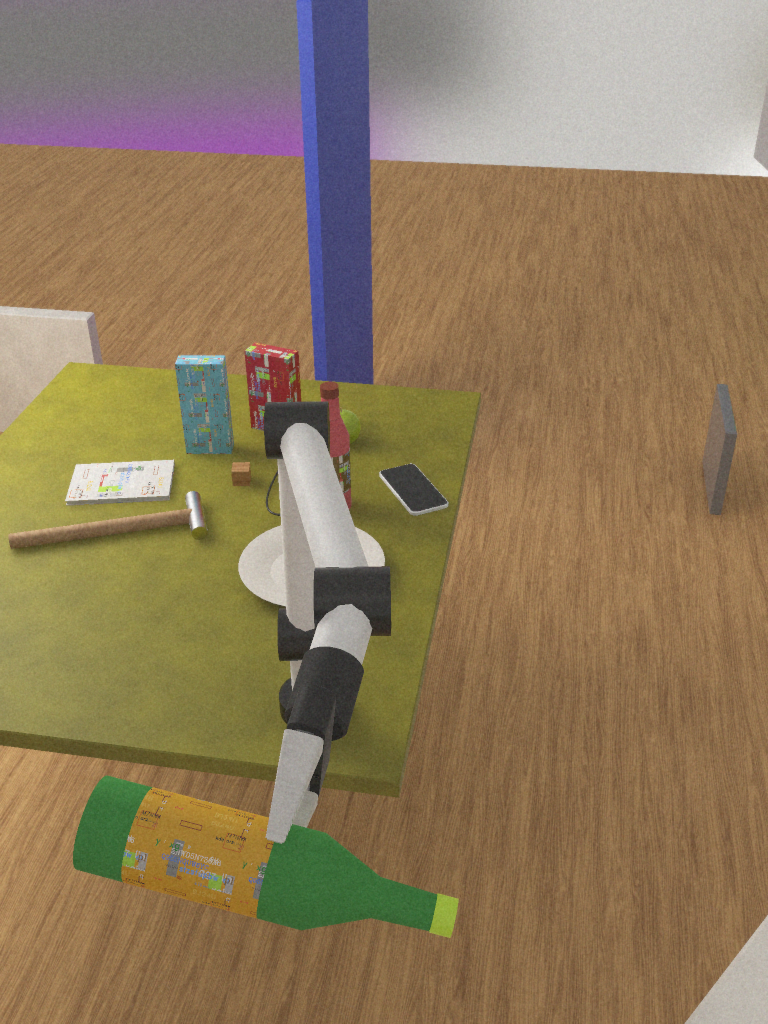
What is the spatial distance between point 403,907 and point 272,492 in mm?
1121

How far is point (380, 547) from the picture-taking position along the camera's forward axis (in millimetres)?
1705

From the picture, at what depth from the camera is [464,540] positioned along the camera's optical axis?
2950 millimetres

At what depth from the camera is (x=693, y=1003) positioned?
182.4cm

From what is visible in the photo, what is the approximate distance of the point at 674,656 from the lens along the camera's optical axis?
100.41 inches

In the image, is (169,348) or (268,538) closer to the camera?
(268,538)

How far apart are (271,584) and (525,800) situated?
33.93 inches

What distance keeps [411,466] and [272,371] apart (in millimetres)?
315

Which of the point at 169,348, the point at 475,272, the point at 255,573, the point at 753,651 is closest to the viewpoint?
the point at 255,573

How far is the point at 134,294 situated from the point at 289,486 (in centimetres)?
341.1

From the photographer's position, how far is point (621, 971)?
6.148 feet

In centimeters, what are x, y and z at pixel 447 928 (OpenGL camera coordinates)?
(4.9, -32.4, -82.9)

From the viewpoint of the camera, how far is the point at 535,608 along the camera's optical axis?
2.703 meters

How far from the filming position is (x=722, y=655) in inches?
100.48

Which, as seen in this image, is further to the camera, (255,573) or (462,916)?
(462,916)

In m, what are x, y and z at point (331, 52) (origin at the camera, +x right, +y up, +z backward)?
(-0.129, 1.129, -2.617)

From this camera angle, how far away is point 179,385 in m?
1.906
